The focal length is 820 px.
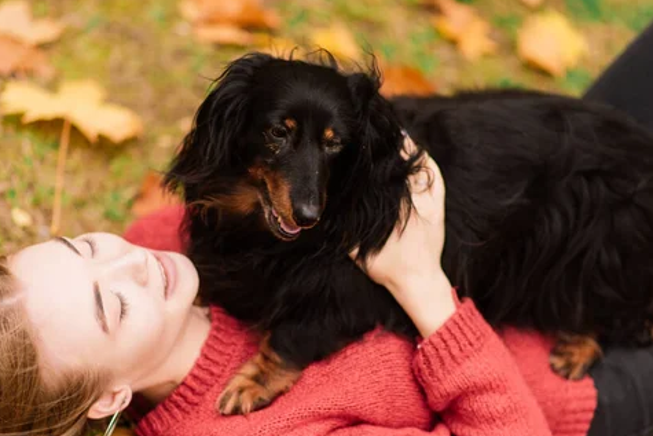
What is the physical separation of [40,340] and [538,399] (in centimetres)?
136

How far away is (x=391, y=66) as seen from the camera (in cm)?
359

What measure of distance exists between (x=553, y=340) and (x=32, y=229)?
1.70 meters

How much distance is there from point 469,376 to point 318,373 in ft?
1.27

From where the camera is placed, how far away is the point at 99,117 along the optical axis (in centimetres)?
298

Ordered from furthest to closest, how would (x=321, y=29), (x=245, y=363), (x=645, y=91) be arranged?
(x=321, y=29) → (x=645, y=91) → (x=245, y=363)

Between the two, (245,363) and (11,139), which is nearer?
(245,363)

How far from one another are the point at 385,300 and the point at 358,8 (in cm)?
208

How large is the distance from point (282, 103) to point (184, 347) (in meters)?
0.70

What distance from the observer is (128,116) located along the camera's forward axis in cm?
306

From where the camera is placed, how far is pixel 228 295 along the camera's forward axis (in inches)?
88.2

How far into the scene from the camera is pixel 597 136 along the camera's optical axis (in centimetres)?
230

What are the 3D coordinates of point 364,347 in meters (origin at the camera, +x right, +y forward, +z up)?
(0.10, 2.15, -0.34)

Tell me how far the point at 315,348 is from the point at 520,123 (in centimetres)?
83

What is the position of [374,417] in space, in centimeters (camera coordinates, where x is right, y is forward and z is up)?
(12, 210, -51)

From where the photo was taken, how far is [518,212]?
2216 millimetres

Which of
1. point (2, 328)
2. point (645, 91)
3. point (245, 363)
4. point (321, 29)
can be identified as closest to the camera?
point (2, 328)

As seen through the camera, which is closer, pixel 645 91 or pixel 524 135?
pixel 524 135

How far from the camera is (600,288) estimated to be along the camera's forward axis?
237 centimetres

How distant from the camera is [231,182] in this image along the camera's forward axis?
2.06 metres

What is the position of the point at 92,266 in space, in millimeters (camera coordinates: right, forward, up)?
(-547, 1904, -113)

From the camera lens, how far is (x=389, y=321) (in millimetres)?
2194
